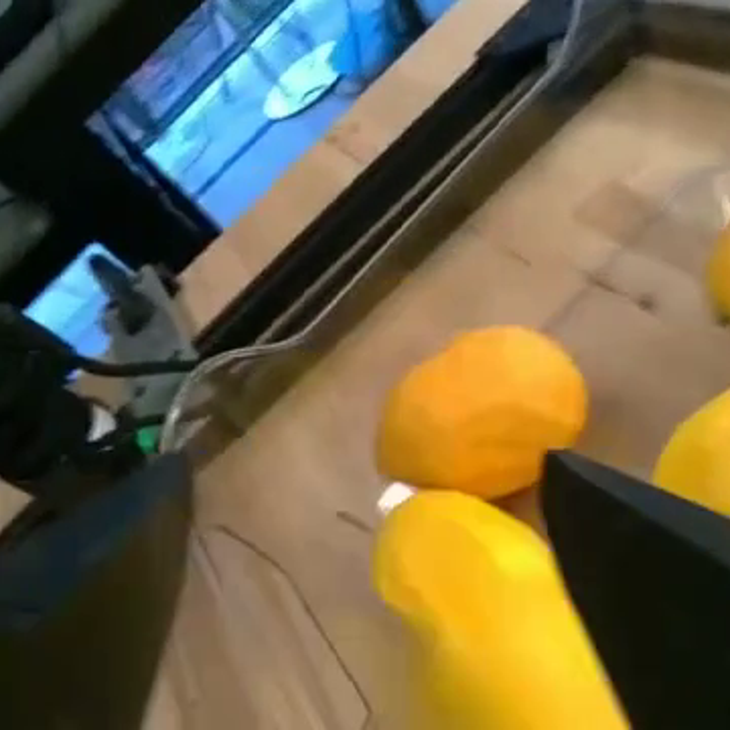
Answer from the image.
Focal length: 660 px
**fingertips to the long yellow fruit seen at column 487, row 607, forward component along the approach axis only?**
0.048 m.

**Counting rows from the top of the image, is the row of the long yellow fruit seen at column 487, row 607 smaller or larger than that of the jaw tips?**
Larger.

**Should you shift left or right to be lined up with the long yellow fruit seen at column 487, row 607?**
Right.

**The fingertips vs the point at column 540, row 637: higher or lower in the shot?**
Higher.

